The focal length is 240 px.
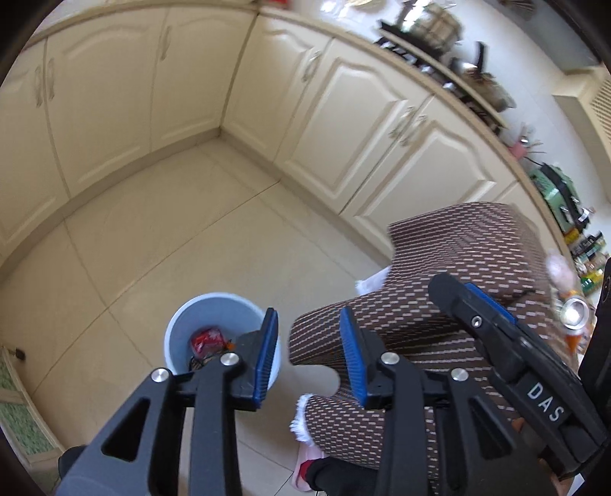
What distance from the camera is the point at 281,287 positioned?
847 mm

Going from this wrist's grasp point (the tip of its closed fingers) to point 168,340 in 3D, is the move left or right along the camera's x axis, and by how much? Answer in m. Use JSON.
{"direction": "left", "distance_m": 0.272}

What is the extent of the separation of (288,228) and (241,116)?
0.62 metres

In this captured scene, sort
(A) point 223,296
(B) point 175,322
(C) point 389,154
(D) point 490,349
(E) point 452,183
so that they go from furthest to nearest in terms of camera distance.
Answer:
(C) point 389,154, (E) point 452,183, (A) point 223,296, (B) point 175,322, (D) point 490,349

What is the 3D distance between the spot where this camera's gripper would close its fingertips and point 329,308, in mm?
285

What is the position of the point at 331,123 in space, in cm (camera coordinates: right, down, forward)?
(9.2, -50.7, 80.0)

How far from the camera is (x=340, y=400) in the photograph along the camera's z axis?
32.3cm

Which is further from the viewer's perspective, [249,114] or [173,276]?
[249,114]

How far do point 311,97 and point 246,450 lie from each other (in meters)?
1.24

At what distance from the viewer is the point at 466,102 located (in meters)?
0.67

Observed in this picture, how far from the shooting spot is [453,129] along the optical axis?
22.57 inches

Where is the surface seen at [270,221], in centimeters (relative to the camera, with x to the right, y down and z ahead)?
(-15.7, -14.2, 98.8)

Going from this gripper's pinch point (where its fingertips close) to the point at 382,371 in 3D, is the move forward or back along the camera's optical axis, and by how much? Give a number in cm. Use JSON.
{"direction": "back", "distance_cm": 5.7}

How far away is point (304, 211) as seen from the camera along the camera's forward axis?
1103mm

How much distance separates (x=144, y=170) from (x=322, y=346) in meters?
1.06

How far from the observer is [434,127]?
609mm

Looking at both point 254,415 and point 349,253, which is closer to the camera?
point 254,415

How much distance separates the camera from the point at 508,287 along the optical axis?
0.556 ft

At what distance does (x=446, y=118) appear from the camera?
1.851 ft

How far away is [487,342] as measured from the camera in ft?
0.24

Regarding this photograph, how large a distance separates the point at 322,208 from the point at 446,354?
36.97 inches

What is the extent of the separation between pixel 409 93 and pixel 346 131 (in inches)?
11.33

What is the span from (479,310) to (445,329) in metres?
0.18

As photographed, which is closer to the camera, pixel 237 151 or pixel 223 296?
pixel 223 296

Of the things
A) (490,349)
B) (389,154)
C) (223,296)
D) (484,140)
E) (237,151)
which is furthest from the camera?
(237,151)

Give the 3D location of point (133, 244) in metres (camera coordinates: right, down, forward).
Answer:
(-0.631, -0.036, 0.677)

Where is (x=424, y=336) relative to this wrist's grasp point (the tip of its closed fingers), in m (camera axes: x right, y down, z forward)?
(0.145, 0.066, 0.121)
